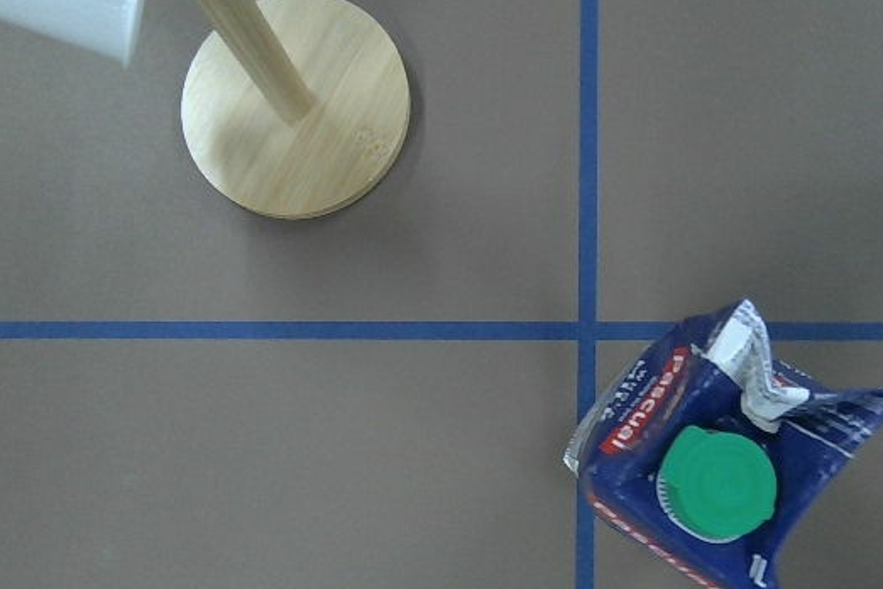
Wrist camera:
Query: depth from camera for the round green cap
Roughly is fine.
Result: Somewhere near 227 millimetres.
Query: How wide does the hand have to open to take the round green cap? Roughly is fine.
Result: Looks like 36 millimetres.
